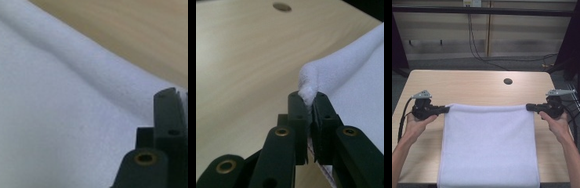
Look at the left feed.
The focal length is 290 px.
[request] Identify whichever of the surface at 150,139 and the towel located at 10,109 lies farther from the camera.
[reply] The towel located at 10,109.
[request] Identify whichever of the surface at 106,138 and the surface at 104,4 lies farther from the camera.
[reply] The surface at 104,4.
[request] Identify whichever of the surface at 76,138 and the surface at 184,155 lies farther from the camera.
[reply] The surface at 76,138.
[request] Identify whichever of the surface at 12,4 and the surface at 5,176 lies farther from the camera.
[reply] The surface at 12,4.
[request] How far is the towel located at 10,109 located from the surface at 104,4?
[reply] 20.8 centimetres.
